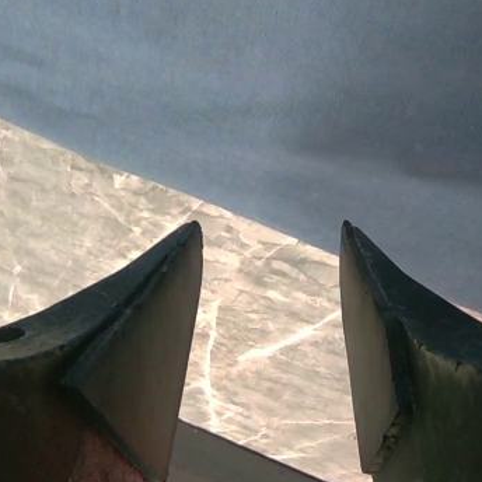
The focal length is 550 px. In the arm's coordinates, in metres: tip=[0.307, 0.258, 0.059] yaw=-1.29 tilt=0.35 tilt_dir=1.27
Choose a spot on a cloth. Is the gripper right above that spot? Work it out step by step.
Cloth: at (443, 44)
Going straight down, the gripper lands at: (307, 153)
Gap right in the image ~ 0.036 m
Gap up in the image ~ 0.042 m
Image right, in the arm's axes = (cos(yaw), sin(yaw)) = (cos(-1.29), sin(-1.29)) = (0.277, -0.961)
Image up, in the arm's axes = (-sin(yaw), cos(yaw)) = (0.961, 0.277)
Move = gap right * image right + gap up * image up = 0.036 * (0.277, -0.961) + 0.042 * (0.961, 0.277) = (0.050, -0.023) m
New position = tip + move = (0.307, 0.258) + (0.050, -0.023) = (0.357, 0.235) m
Length of the move = sqrt(0.050**2 + (-0.023)**2) = 0.055 m
Lined up (within 0.02 m)? 0.055 >= 0.02, so no
